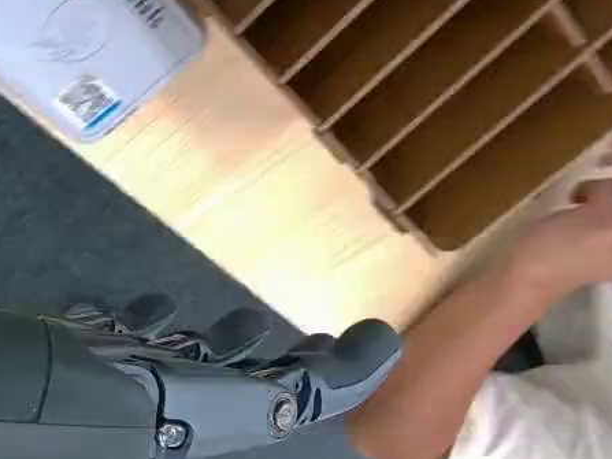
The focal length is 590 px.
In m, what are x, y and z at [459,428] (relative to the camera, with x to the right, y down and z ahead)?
(0.147, 0.194, 0.617)

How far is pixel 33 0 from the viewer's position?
224 millimetres

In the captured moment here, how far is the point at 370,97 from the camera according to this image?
10.44 inches

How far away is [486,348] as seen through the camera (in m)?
0.56

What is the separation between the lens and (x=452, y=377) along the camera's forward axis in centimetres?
57.3

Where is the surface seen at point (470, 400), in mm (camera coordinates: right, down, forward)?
(154, 163, 602)

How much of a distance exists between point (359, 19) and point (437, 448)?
47.9cm

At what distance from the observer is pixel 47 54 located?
0.24 m

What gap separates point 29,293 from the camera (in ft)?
4.38

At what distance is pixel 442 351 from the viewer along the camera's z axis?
1.864 feet

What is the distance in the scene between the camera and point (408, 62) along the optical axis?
261 mm

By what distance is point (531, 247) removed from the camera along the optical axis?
521 millimetres

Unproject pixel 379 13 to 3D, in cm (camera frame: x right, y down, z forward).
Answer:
(3.0, -9.1, 25.1)
